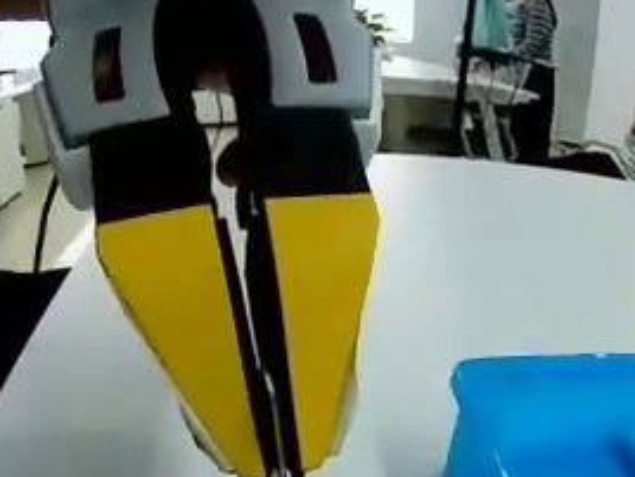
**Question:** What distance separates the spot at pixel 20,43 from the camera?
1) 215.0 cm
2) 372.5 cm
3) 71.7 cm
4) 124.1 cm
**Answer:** 2

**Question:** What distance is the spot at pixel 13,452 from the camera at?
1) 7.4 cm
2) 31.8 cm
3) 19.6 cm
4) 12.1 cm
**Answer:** 3

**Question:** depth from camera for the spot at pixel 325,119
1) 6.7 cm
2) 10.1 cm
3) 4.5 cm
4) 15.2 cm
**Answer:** 2

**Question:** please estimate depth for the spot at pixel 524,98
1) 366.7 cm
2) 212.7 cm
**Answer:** 2

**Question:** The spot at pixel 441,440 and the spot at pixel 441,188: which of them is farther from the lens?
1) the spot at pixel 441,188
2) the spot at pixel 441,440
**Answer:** 1

